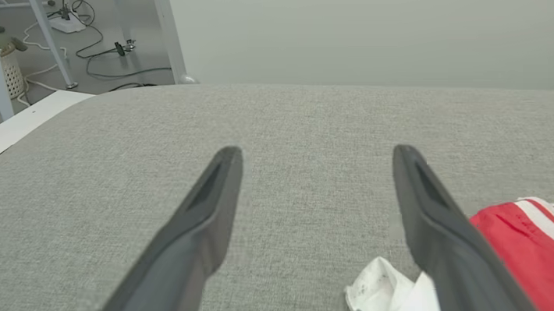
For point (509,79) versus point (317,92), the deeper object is point (509,79).
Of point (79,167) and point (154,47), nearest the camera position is point (79,167).
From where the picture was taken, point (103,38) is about 1645 mm away.
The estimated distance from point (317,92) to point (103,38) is 1542 mm.
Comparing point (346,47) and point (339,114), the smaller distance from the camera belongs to point (339,114).
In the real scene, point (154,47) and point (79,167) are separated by 1356 mm, point to point.
